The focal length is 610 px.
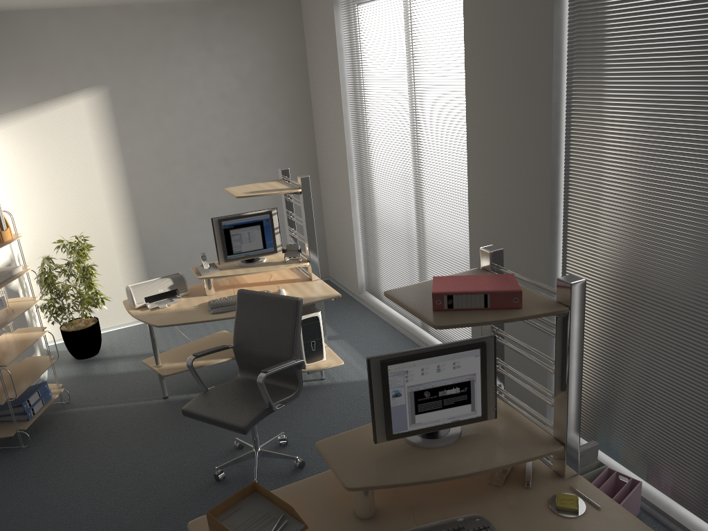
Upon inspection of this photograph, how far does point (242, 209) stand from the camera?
21.0 feet

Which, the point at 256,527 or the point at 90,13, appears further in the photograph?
the point at 90,13

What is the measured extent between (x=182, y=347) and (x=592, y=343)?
10.3 feet

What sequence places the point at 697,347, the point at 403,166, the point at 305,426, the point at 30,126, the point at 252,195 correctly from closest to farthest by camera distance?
the point at 697,347, the point at 305,426, the point at 252,195, the point at 403,166, the point at 30,126

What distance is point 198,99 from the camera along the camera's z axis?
19.5ft

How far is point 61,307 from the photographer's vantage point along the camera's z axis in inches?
211

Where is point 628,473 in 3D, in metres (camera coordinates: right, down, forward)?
(1.54, 1.16, 3.43)

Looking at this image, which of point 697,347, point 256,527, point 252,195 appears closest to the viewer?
point 256,527

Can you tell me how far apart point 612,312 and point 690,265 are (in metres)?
0.57

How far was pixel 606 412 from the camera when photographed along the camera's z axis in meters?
3.47

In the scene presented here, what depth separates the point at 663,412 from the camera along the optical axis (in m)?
3.10

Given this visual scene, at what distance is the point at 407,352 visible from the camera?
2.33 meters

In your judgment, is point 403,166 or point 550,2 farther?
point 403,166

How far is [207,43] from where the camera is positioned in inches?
230

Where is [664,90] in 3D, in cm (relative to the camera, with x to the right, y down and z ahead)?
(137, -77, 271)

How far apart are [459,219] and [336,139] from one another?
205 cm

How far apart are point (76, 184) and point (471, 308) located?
4.66m

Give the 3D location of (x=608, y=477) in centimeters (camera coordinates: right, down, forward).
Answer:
(137, 114, 330)

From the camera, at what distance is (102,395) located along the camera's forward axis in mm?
4898

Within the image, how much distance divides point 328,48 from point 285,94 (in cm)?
77

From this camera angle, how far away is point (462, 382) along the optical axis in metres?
2.41

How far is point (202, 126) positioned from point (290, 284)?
2164mm
